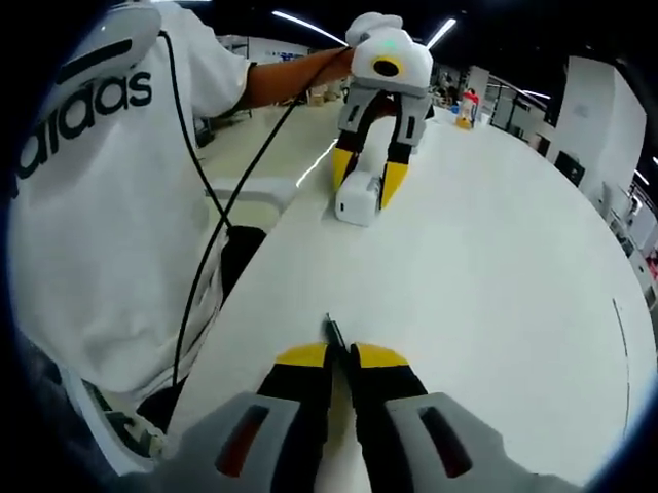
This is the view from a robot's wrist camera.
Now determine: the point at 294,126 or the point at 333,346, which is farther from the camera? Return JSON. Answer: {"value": "point at 294,126"}
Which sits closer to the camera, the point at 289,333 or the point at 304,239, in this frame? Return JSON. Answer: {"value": "point at 289,333"}
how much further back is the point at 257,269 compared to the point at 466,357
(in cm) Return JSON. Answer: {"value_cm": 4.5}
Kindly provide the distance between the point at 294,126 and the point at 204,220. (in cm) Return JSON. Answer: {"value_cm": 338.8}
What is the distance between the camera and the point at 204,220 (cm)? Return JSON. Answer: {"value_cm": 28.4}
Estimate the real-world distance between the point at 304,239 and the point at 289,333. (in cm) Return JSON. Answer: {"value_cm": 8.7}
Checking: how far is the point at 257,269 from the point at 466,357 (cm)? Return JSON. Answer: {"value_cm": 17.1}
